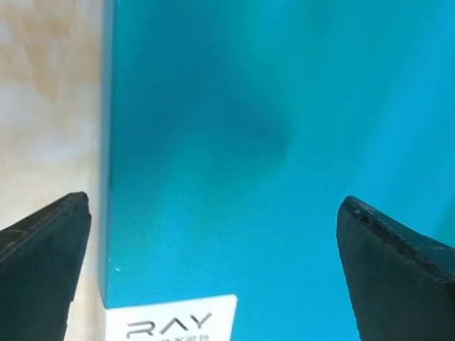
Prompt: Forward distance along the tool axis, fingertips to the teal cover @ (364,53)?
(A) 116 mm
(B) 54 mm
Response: (B) 54 mm

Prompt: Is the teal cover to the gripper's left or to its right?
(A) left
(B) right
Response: (B) right

